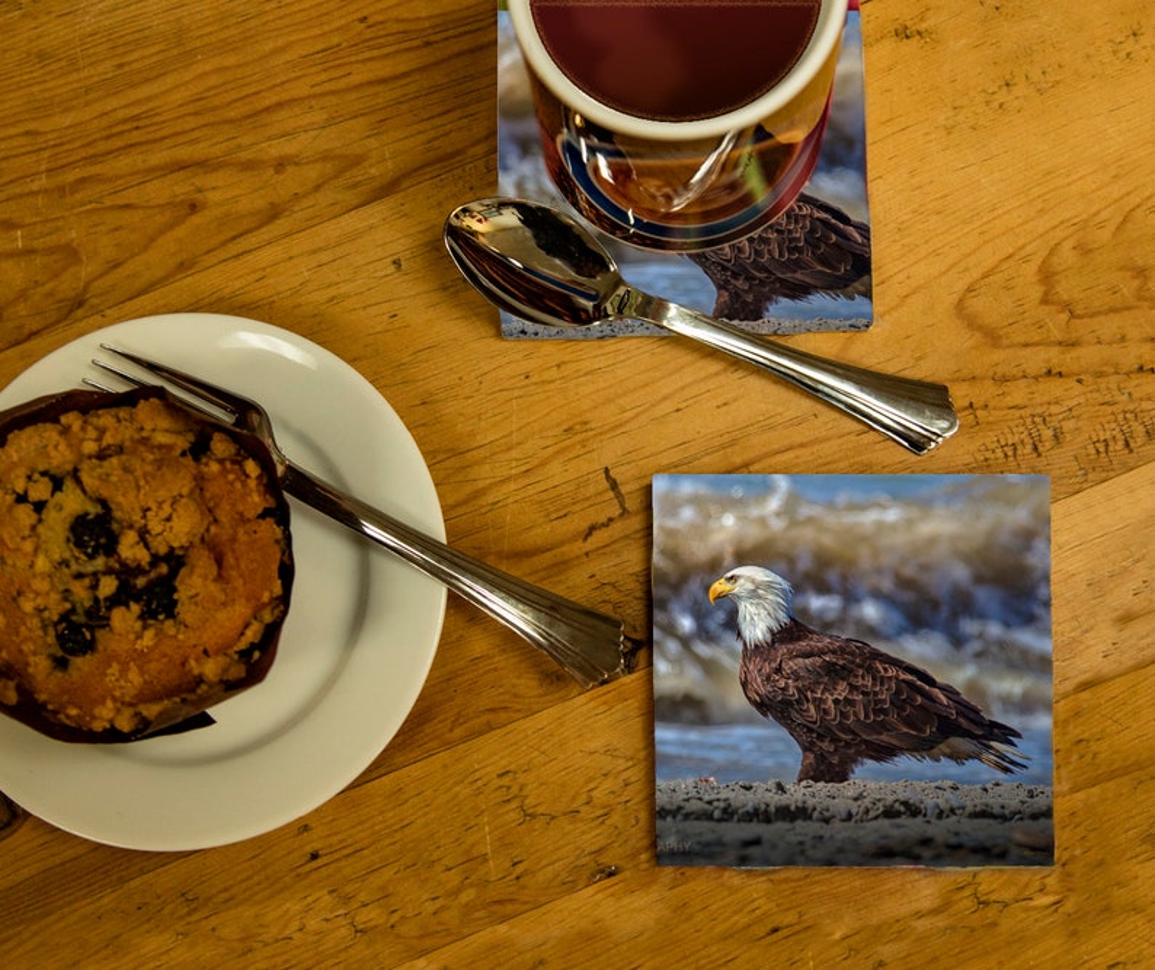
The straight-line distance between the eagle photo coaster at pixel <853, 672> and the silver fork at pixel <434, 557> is 0.117 metres.
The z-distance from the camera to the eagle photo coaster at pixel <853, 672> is 0.446 metres.
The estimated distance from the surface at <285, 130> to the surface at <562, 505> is 0.132 metres.
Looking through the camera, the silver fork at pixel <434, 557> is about 0.429 metres away.
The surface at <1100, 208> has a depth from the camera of 0.456 metres.
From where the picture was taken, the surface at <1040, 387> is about 0.454 metres away.
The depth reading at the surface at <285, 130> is 0.465 metres.
